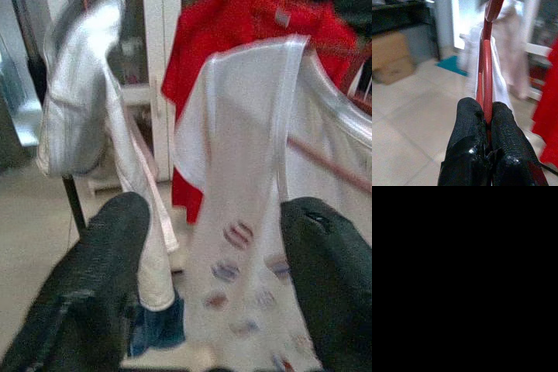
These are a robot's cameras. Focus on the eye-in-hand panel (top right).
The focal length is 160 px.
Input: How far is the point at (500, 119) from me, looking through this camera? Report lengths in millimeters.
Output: Maybe 75 millimeters.
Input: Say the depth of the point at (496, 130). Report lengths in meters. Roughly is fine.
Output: About 0.07 meters from the camera.
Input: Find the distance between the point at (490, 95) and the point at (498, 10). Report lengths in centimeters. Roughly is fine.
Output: That's roughly 5 centimeters.
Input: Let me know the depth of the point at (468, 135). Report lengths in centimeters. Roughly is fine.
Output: 6 centimeters, roughly.
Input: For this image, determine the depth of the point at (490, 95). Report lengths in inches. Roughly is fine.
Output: Close to 3 inches.
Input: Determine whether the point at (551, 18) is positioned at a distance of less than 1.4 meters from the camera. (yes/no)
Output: Yes.
